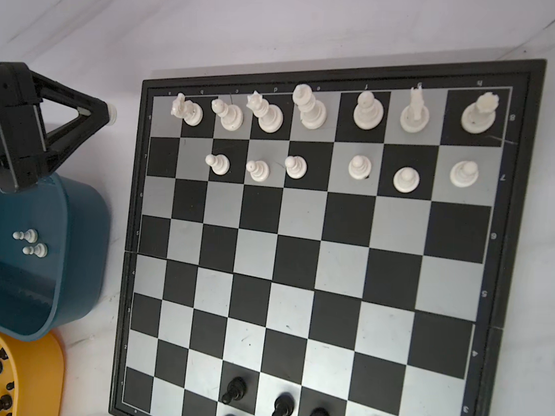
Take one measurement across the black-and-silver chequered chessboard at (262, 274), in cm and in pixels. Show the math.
Real size ≈ 31.3 cm
Edge pixels: (126, 252), (504, 313)
Size in pixels = √((504 − 126)² + (313 − 252)²) = 383 px
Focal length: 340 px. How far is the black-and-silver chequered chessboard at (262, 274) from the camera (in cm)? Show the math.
Distance = focal length × real size / size in pixels = 340 × 31.3 / 383 = 27.8 cm
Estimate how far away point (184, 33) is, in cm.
33.6
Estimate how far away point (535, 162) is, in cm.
22.5
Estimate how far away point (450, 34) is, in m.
0.245
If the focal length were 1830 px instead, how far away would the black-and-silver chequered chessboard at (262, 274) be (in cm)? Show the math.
Distance = focal length × real size / size in pixels = 1830 × 31.3 / 383 = 149.6 cm
